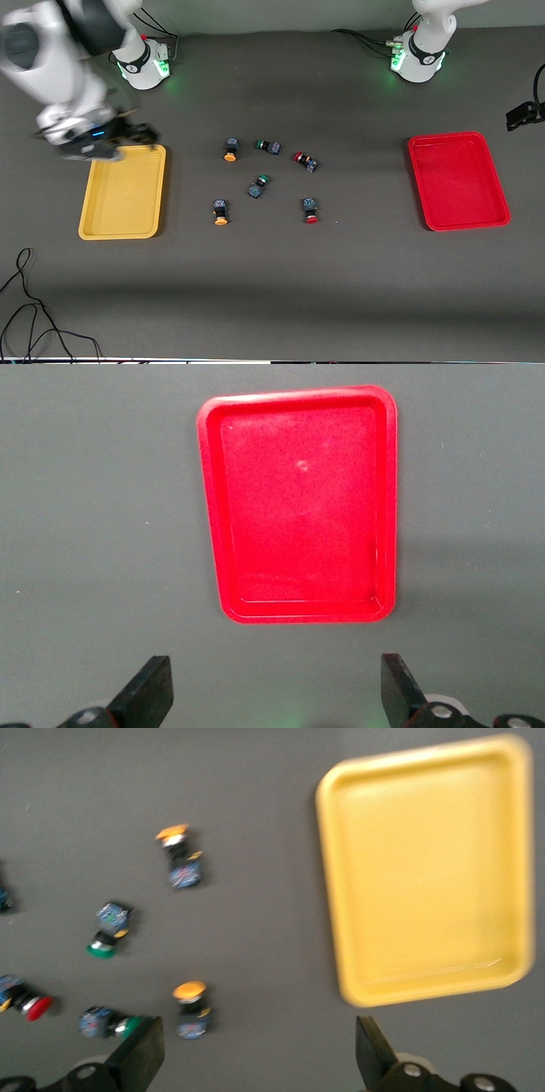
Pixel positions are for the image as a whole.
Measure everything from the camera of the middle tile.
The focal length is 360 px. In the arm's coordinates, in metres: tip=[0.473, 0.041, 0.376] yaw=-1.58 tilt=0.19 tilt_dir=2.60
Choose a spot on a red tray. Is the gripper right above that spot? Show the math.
Red tray: at (303, 613)
Spot straight below the gripper: (318, 517)
Error right in the image ≈ -0.024 m
Error up in the image ≈ -0.144 m
Image right, in the arm's axes = (cos(yaw), sin(yaw)) = (cos(-1.58), sin(-1.58)) = (-0.009, -1.000)
Image up, in the arm's axes = (-sin(yaw), cos(yaw)) = (1.000, -0.009)
Move = error right × image right + error up × image up = -0.024 × (-0.009, -1.000) + (-0.144) × (1.000, -0.009) = (-0.144, 0.025) m
Goal = tip + move = (0.473, 0.041) + (-0.144, 0.025) = (0.329, 0.066) m
Distance to move = √((-0.144)² + 0.025²) = 0.146 m
Lined up (within 0.02 m)? 0.146 ≥ 0.02, so no
